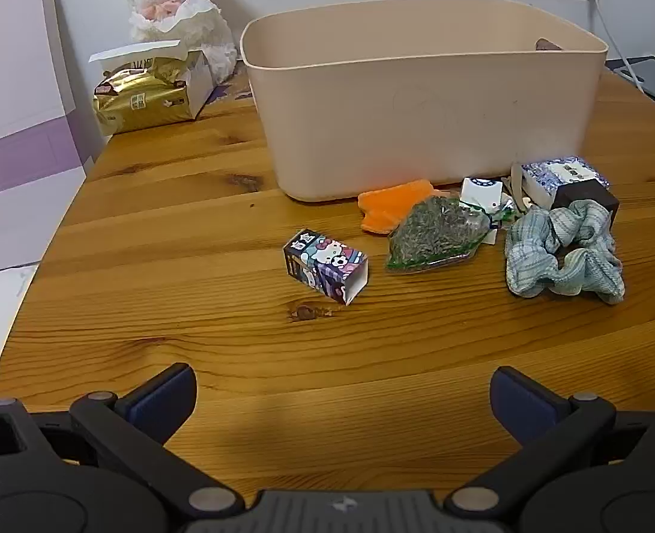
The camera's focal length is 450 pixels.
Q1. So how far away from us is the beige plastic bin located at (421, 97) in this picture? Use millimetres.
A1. 271 mm

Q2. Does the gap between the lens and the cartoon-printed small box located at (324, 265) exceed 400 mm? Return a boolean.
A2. false

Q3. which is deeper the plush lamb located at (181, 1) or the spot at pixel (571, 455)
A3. the plush lamb located at (181, 1)

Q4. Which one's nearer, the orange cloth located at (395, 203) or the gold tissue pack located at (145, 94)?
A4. the orange cloth

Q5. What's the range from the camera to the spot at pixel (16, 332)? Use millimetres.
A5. 280 mm

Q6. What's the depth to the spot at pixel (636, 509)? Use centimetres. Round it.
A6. 5 cm

